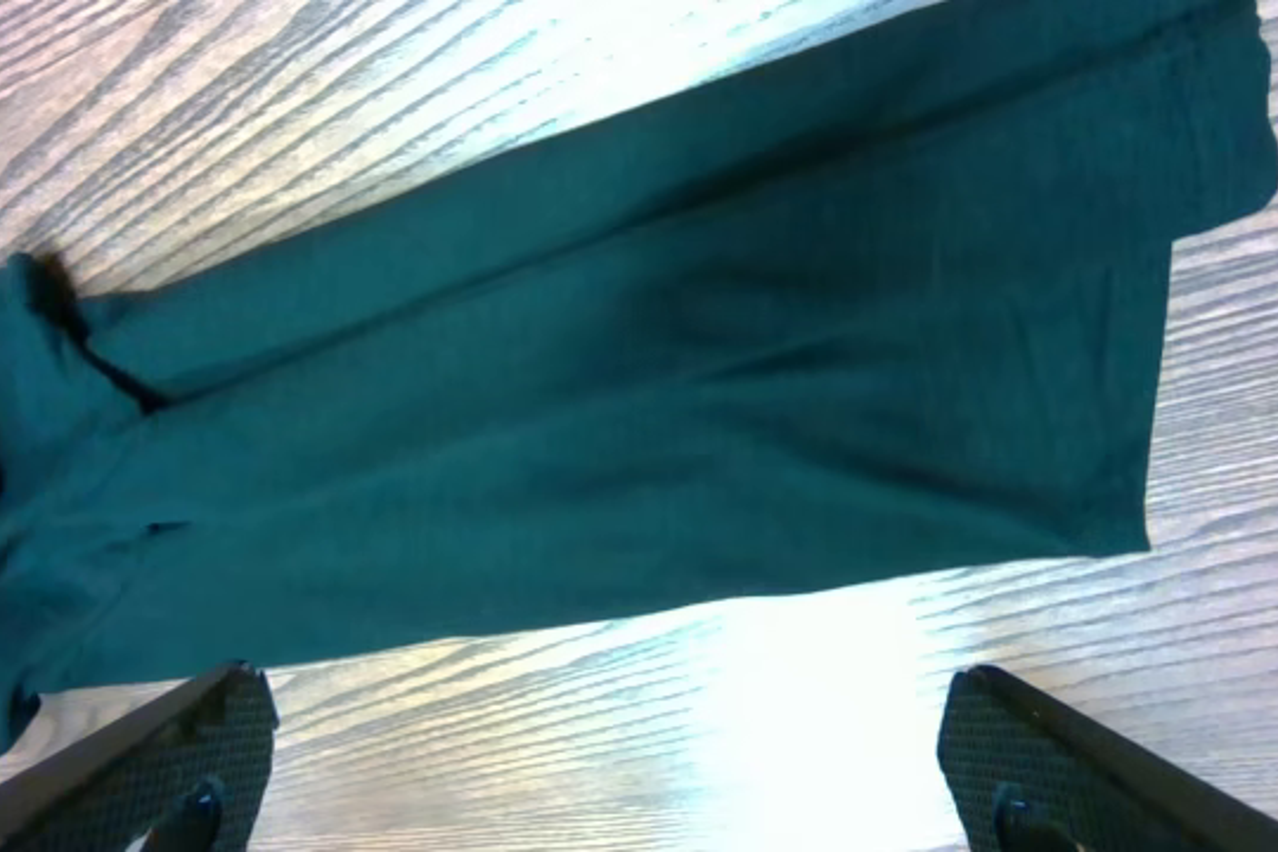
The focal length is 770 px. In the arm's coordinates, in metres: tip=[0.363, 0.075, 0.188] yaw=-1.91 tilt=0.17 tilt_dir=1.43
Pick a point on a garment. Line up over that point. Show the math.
Garment: pixel (732, 353)
Where the gripper would land: (702, 279)
Error right in the image ≈ 0.012 m
Error up in the image ≈ -0.026 m
Image right, in the arm's axes = (cos(yaw), sin(yaw)) = (cos(-1.91), sin(-1.91)) = (-0.333, -0.943)
Image up, in the arm's axes = (-sin(yaw), cos(yaw)) = (0.943, -0.333)
Move = error right × image right + error up × image up = 0.012 × (-0.333, -0.943) + (-0.026) × (0.943, -0.333) = (-0.029, -0.003) m
Target = tip + move = (0.363, 0.075) + (-0.029, -0.003) = (0.334, 0.072) m
Distance to move = √((-0.029)² + (-0.003)²) = 0.029 m
Lined up already (within 0.02 m)? 0.029 ≥ 0.02, so no
